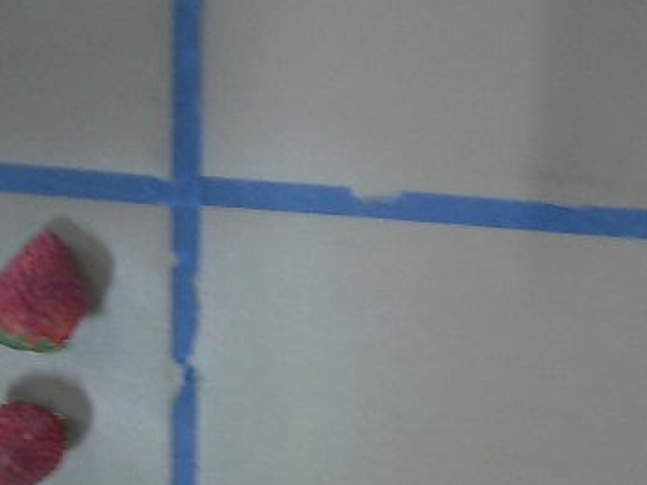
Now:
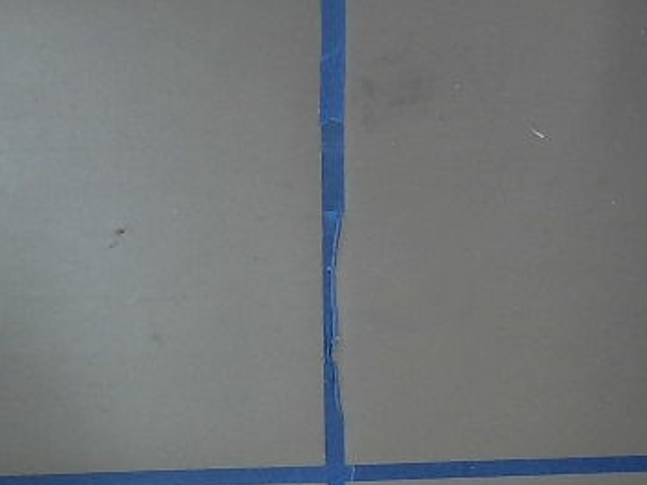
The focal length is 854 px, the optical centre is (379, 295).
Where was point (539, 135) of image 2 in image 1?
out of view
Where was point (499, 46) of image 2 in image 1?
out of view
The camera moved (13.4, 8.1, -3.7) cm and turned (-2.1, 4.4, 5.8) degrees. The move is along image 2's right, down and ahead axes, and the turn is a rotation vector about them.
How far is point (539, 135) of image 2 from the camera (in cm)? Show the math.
Match in image 1: out of view, so can't triangulate
Depth ≈ 36.6 cm
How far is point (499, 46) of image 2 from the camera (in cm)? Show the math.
Match in image 1: out of view, so can't triangulate
Depth ≈ 35.0 cm
